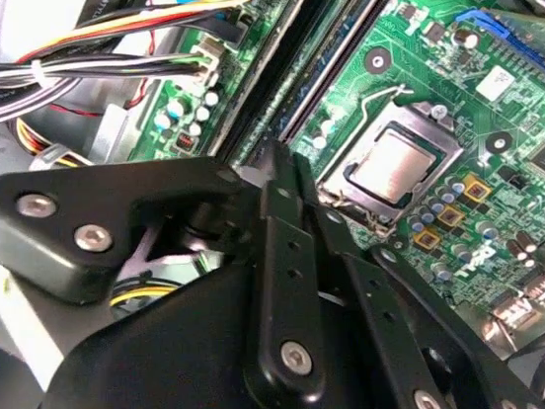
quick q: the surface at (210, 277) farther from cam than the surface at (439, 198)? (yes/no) No
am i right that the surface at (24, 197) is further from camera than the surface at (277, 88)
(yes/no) No
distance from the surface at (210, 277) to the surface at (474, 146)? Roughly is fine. 166 mm
